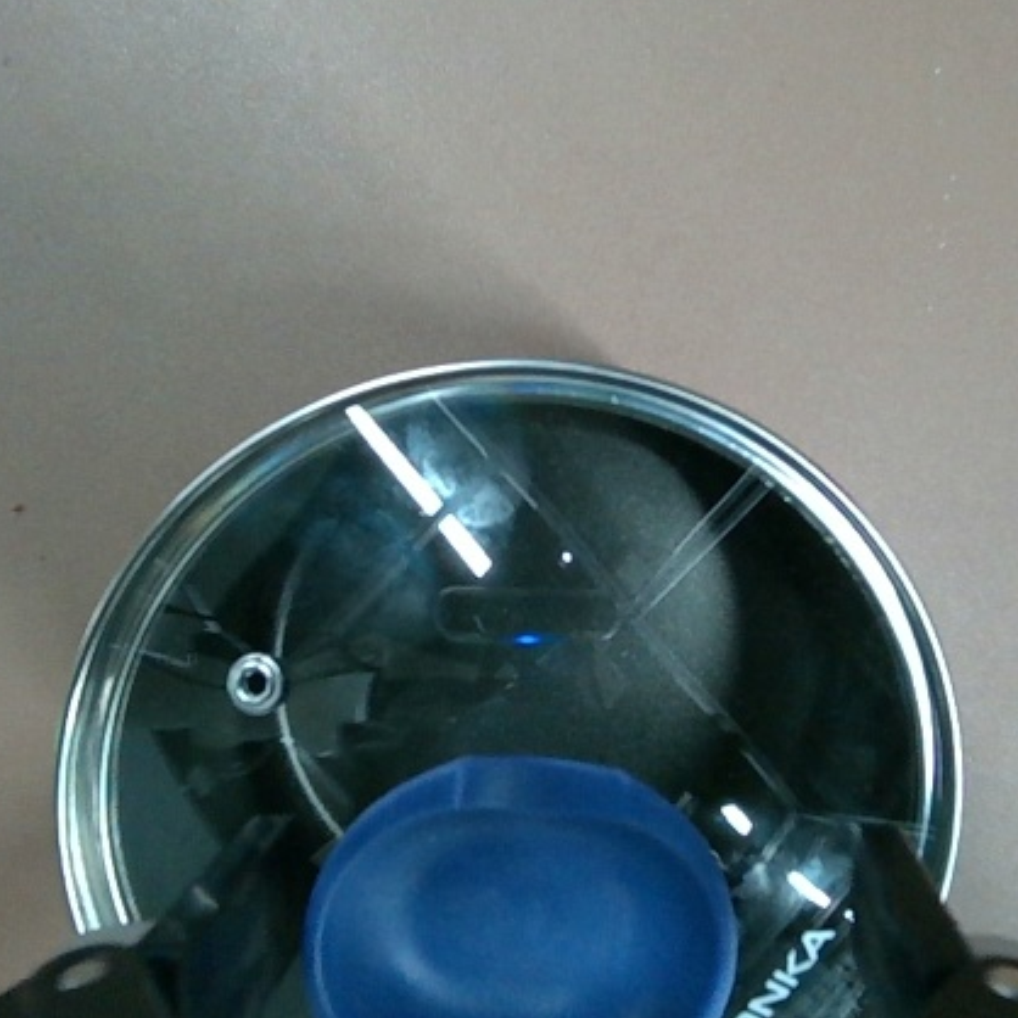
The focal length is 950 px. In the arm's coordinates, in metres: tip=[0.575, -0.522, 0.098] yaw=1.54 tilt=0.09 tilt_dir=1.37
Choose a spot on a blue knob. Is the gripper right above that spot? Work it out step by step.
Blue knob: at (522, 926)
Spot straight below the gripper: (579, 878)
Error right in the picture ~ -0.009 m
Error up in the picture ~ 0.005 m, ignoring height (the point only appears below the landing spot because of the viewpoint)
Picture right, in the arm's axes = (cos(yaw), sin(yaw)) = (cos(1.54), sin(1.54)) = (0.031, 1.000)
Picture up, in the arm's axes = (-sin(yaw), cos(yaw)) = (-1.000, 0.031)
Move = error right * picture right + error up * picture up = -0.009 * (0.031, 1.000) + 0.005 * (-1.000, 0.031) = (-0.005, -0.009) m
New position = tip + move = (0.575, -0.522) + (-0.005, -0.009) = (0.570, -0.531) m
Length of the move = sqrt((-0.005)**2 + (-0.009)**2) = 0.010 m
Lined up (within 0.02 m)? 0.010 < 0.02, so yes
